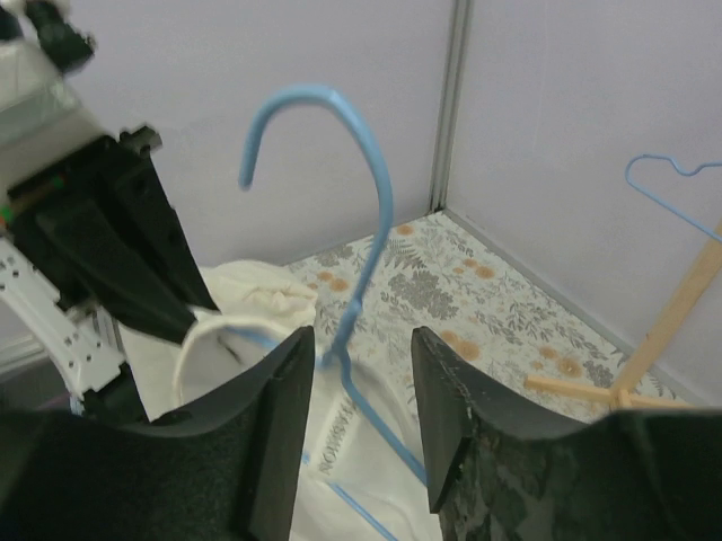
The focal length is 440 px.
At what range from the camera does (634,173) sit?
0.679 meters

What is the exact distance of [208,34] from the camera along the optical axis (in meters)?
0.655

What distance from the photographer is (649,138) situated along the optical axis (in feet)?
2.105

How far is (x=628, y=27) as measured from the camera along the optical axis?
0.615 metres

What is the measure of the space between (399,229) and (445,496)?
962mm

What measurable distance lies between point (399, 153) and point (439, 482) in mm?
950

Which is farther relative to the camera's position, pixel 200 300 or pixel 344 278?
pixel 344 278

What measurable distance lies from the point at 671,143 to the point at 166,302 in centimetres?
69.6

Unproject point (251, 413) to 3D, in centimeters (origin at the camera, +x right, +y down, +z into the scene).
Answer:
(-2.0, 2.4, 7.6)

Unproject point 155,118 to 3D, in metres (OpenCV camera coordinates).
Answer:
(-0.329, -0.246, 0.687)

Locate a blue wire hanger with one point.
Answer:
(386,203)

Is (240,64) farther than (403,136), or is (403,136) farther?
(403,136)

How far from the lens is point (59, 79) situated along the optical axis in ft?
0.504

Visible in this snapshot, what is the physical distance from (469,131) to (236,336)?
0.886 meters

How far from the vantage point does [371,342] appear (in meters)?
0.780

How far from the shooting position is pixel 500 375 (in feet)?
2.389

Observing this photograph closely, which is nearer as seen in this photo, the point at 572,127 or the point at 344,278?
the point at 572,127

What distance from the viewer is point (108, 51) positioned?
0.605 metres
